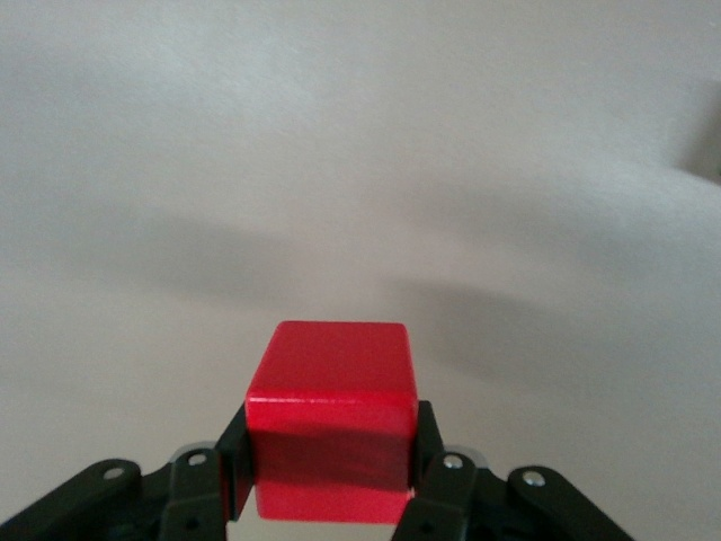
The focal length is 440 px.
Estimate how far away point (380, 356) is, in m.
0.143
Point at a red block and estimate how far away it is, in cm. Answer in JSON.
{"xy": [329, 423], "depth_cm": 12.3}
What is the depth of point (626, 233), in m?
0.278
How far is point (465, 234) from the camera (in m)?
0.288
